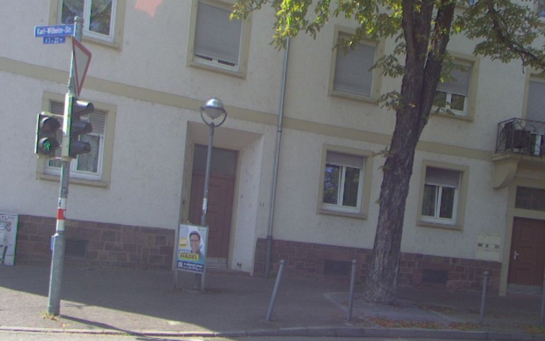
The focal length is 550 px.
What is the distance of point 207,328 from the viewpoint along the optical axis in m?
8.13

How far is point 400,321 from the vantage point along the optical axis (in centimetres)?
980

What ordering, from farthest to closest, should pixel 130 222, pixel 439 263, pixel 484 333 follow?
pixel 439 263, pixel 130 222, pixel 484 333

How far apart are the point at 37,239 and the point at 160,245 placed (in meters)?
2.65

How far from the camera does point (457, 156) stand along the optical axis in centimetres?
1586

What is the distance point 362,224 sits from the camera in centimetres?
1504

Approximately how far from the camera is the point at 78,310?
8.45m

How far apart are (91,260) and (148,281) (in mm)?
1728

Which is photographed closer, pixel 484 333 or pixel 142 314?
pixel 142 314

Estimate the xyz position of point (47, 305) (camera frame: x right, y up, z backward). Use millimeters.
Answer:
(-3507, -2024, -8622)

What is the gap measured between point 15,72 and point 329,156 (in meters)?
7.62

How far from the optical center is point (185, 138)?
44.4 feet

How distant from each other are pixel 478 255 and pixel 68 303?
37.8ft

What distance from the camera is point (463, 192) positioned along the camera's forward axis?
52.0 ft

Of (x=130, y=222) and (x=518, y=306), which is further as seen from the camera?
(x=518, y=306)

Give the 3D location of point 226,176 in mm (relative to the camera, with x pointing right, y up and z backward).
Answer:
(-1179, -188, -14635)

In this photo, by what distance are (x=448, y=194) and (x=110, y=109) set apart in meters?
9.78

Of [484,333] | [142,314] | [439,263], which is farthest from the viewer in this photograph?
[439,263]

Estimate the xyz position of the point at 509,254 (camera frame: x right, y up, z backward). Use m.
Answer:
(6.98, -2.34, -15.90)

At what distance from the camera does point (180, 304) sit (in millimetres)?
9544

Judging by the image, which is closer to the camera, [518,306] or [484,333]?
[484,333]

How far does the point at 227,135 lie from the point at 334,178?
5386 millimetres

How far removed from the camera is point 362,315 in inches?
395
